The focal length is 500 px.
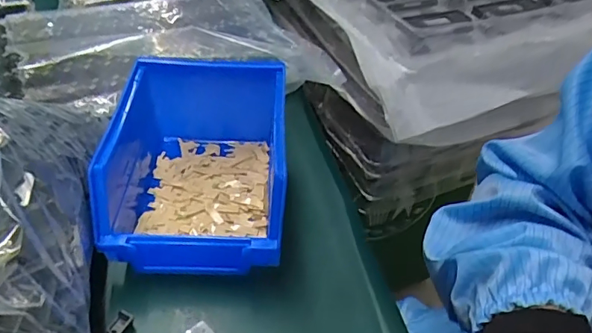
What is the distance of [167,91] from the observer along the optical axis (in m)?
0.373

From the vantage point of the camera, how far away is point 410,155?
1.773 ft

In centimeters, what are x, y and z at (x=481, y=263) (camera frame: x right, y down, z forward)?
(10.6, 5.6, 28.4)

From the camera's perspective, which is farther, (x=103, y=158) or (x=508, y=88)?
(x=508, y=88)

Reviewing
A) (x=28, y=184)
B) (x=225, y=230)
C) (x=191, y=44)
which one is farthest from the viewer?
(x=191, y=44)

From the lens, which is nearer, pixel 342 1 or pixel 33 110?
pixel 33 110

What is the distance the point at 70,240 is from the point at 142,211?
0.098 metres

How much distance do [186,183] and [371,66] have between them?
0.216 m

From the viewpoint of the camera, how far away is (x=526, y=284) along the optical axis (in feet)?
0.885

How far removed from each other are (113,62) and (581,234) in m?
0.388

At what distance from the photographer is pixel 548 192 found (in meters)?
0.299

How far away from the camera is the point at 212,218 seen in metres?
0.335

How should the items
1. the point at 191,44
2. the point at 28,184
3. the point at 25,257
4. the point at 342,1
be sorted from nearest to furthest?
the point at 25,257
the point at 28,184
the point at 191,44
the point at 342,1

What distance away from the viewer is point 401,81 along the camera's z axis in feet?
1.488

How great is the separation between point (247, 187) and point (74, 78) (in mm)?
186

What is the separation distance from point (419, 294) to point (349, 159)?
0.748m

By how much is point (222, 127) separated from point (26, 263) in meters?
0.224

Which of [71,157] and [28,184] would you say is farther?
[71,157]

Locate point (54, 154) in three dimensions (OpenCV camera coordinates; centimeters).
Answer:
(-13.2, -0.7, 27.3)

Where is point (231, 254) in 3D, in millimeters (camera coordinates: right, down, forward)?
(-37, 52, 291)

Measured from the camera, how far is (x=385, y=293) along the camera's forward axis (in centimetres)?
30.7

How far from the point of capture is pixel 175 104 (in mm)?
384

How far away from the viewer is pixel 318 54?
1.473 feet
